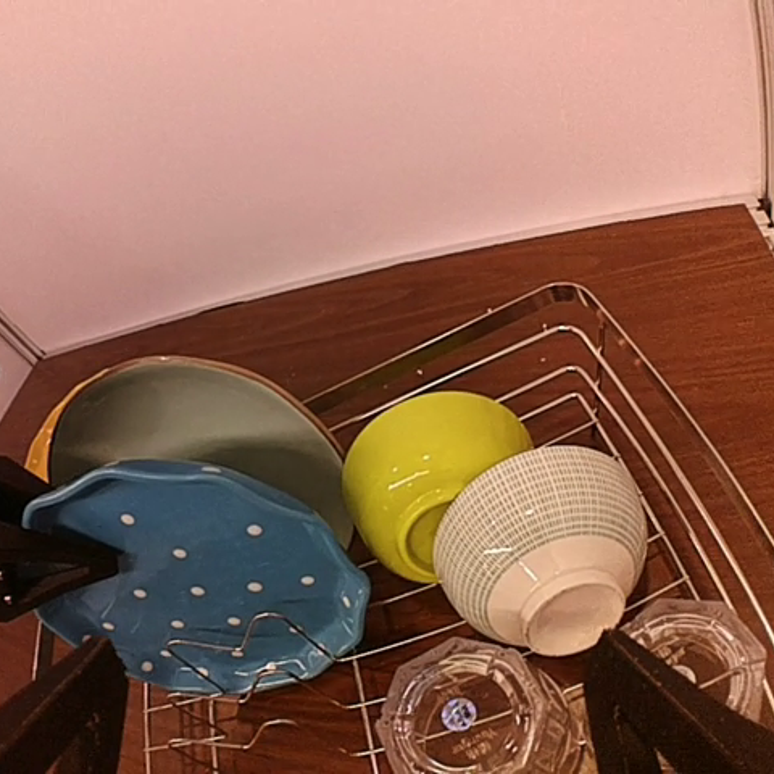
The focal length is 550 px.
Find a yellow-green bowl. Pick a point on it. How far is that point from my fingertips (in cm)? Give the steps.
Where the fingertips would meet: pixel (357, 676), depth ≈ 9.2 cm
Yellow-green bowl: pixel (421, 452), depth ≈ 26.6 cm
Forward = object depth - fingertip depth = 26.6 - 9.2 = 17.4 cm
Right of the fingertips ≈ 3.4 cm
Down from the fingertips ≈ -2.1 cm
Straight-line distance = √(forward² + right² + down²) = √(17.4² + 3.4² + (-2.1)²) = 17.9 cm
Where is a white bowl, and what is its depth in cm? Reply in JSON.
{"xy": [539, 549], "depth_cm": 21.3}
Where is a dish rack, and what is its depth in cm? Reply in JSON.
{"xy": [545, 353], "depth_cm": 41.4}
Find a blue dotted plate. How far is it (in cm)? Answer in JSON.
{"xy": [220, 549], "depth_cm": 25.9}
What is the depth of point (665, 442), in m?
0.32
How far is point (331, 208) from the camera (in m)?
0.58
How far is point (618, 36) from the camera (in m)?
0.37
